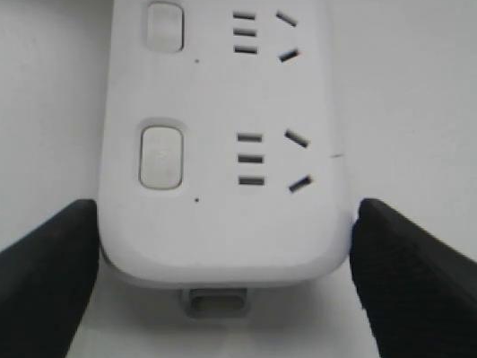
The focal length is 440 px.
For alignment with the switches, what lateral step should the arm take? Reply in plain English. Something like 1.7 centimeters left.
How should the TCP move vertically in its camera image, up or down, to point straight at the white power strip? Reply in plain English. Nudge it up.
Given the wrist camera frame, should the end effector be moved up or down to point directly at the switches? Reply in plain English. Nudge it up.
Measured only along the gripper's pointing direction, how far away from the fingertips is the white power strip? Reply in plain English. It's 0.7 centimeters.
how far sideways is the white power strip from the tool tip
Reply in plain English. From here, 0.1 centimeters left.
